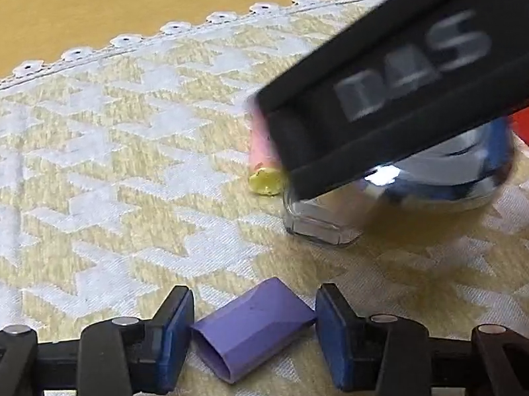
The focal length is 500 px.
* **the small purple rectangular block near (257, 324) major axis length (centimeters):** 3.8
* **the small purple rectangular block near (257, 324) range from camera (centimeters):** 15.4
